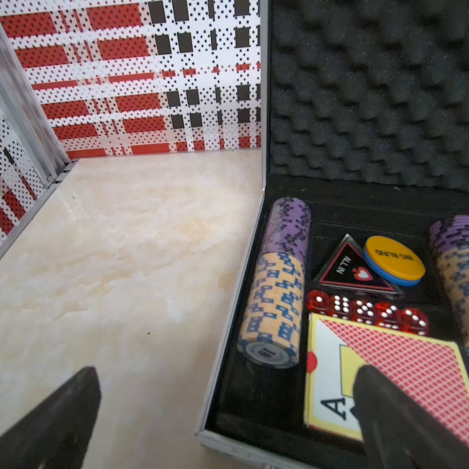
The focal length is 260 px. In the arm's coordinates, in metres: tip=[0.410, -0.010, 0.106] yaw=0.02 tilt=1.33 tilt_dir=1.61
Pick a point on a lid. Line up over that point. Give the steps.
Lid: pixel (434, 95)
Spot straight below the gripper: (232, 439)
Error right in the picture ~ 0.158 m
Error up in the picture ~ 0.166 m
Picture right, in the arm's axes = (cos(yaw), sin(yaw)) = (cos(0.02), sin(0.02)) = (1.000, 0.020)
Picture up, in the arm's axes = (-sin(yaw), cos(yaw)) = (-0.020, 1.000)
Move = error right * picture right + error up * picture up = 0.158 * (1.000, 0.020) + 0.166 * (-0.020, 1.000) = (0.155, 0.169) m
New position = tip + move = (0.410, -0.010) + (0.155, 0.169) = (0.565, 0.159) m
Length of the move = sqrt(0.155**2 + 0.169**2) = 0.229 m
Lined up already (within 0.02 m)? 0.229 >= 0.02, so no
